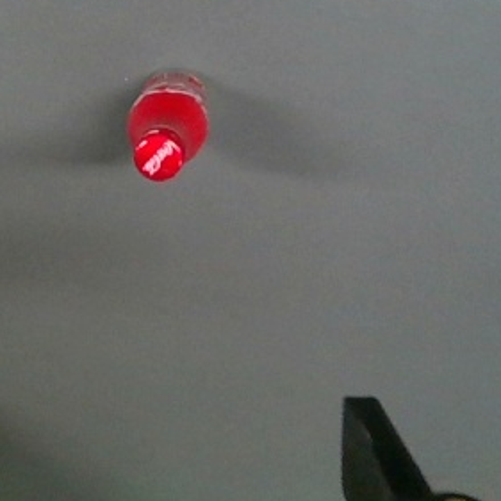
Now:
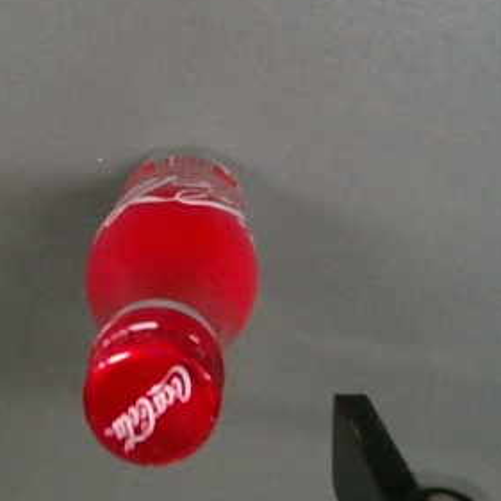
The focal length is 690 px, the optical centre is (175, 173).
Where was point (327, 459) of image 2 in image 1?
[269, 245]
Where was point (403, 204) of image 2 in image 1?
[301, 93]
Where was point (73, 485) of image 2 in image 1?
[124, 270]
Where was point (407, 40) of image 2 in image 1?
out of view
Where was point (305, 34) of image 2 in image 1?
out of view
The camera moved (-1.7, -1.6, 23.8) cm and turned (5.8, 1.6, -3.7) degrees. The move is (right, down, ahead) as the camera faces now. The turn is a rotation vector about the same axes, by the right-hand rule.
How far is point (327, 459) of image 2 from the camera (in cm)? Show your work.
Same point in image 1: (269, 245)
Lens distortion: small
With the camera's turn undone = (269, 245) rotated by (-5.8, -1.6, 3.7) degrees = (244, 322)
Parallax in y = 322 − 459 = -137 px
Pixels from centre = 322 − 173 = 149 px
Depth = (focal length × move down − pixels from centre × move ahead) / parallax = (690 × (-1.6) − 149 × 23.8) / (-137) = (-1104 − 3546.2) / (-137) = -4650.2 / (-137) = 33.9 cm
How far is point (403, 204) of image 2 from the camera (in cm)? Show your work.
Same point in image 1: (301, 93)
Lens distortion: small
With the camera's turn undone = (301, 93) rotated by (-5.8, -1.6, 3.7) degrees = (283, 171)
Parallax in x = 283 − 403 = -120 px
Pixels from centre = 283 − 175 = 108 px
Depth = (focal length × move right − pixels from centre × move ahead) / parallax = (690 × (-1.7) − 108 × 23.8) / (-120) = (-1173 − 2570.4) / (-120) = -3743.4 / (-120) = 31.2 cm
